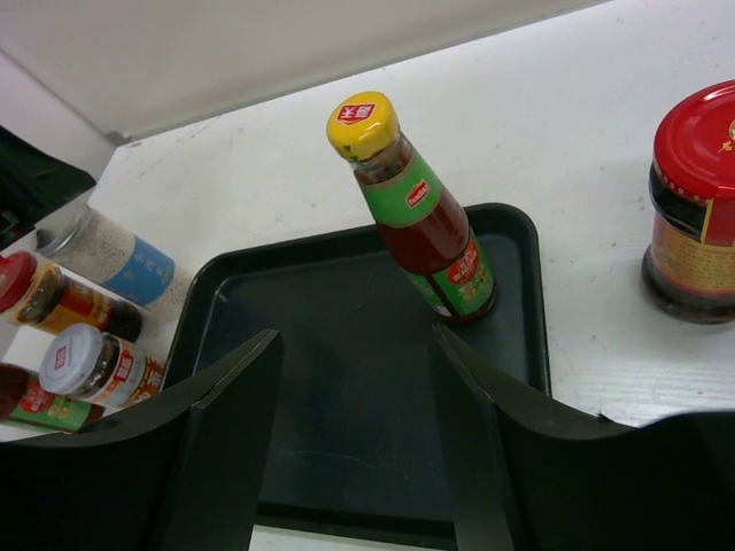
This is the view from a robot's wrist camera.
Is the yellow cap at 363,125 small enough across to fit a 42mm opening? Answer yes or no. yes
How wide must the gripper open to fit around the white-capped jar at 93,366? approx. 60mm
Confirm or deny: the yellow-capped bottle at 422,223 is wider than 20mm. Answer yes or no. yes
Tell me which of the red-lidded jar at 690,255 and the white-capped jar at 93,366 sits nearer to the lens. the red-lidded jar
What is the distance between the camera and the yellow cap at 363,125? approx. 200mm
